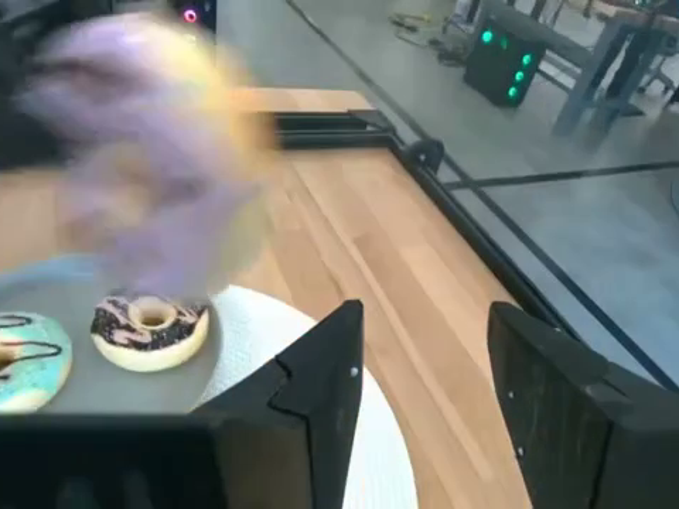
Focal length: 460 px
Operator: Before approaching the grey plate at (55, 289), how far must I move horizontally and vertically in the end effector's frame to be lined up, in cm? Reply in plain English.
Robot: To line the gripper up with the grey plate at (55, 289) in its own frame, it should move 28 cm left and 10 cm down.
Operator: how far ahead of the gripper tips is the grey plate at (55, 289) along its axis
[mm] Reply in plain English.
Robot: Along the tool axis, the grey plate at (55, 289) sits beyond the tool tip by 241 mm.
